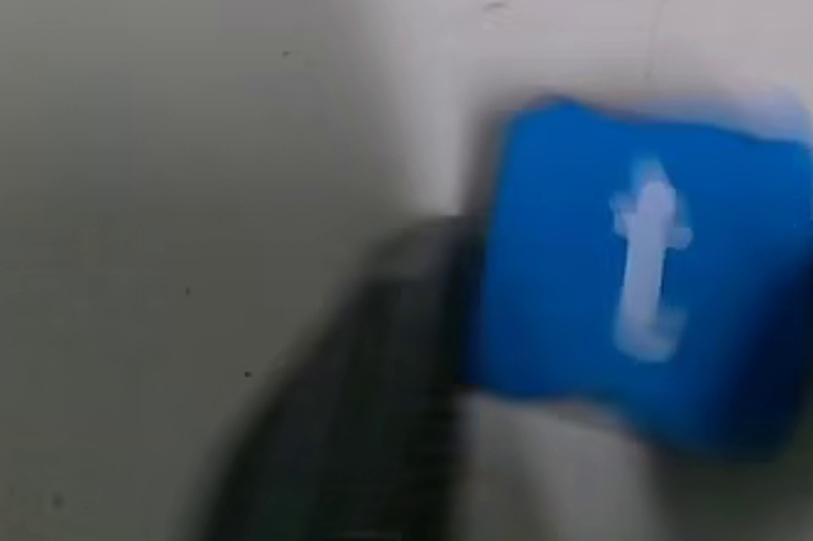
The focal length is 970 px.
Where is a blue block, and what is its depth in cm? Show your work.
Pixel: (650, 270)
Endpoints: (487, 261), (811, 296)
Size in the image = sqrt((811 - 487)^2 + (296 - 261)^2) = 326 px
True size ≈ 3.2 cm
Distance = focal length * true size / size in the image = 970 * 3.2 / 326 = 9.5 cm
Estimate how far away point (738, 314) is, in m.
0.093
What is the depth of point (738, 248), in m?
0.094
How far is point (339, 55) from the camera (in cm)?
11.3
